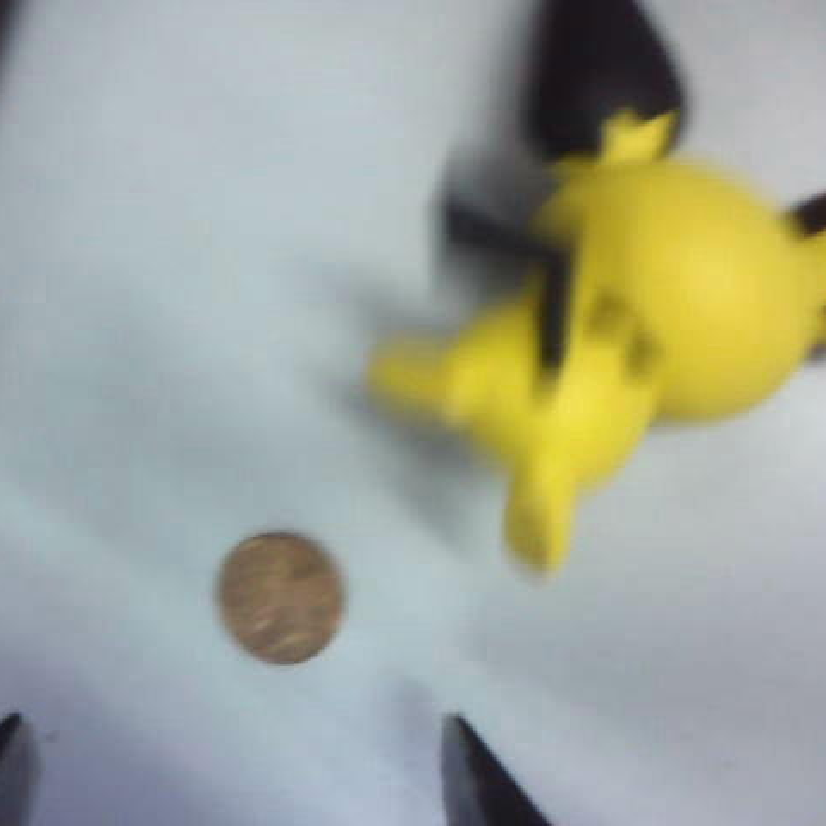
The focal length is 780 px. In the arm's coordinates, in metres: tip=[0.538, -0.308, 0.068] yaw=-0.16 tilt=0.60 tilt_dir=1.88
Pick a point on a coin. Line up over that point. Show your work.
Coin: pixel (281, 589)
Where the gripper would land: (294, 670)
Offset right in the image ≈ -0.002 m
Offset up in the image ≈ 0.013 m
Image right, in the arm's axes = (cos(yaw), sin(yaw)) = (cos(-0.16), sin(-0.16)) = (0.987, -0.159)
Image up, in the arm's axes = (-sin(yaw), cos(yaw)) = (0.159, 0.987)
Move = offset right * image right + offset up * image up = -0.002 * (0.987, -0.159) + 0.013 * (0.159, 0.987) = (0.000, 0.013) m
New position = tip + move = (0.538, -0.308) + (0.000, 0.013) = (0.538, -0.295) m
Distance to move = sqrt(0.000^2 + 0.013^2) = 0.013 m
Already lined up (within 0.02 m)? 0.013 < 0.02, so yes
